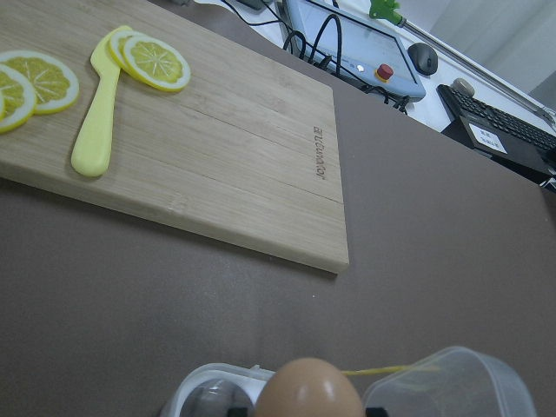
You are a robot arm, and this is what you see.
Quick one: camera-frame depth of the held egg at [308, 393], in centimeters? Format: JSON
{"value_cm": 14.5}
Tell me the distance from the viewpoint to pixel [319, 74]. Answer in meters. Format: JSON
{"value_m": 0.503}
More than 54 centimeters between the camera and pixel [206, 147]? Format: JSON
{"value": false}
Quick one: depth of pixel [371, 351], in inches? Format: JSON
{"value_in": 12.1}
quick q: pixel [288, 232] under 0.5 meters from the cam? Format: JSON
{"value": true}
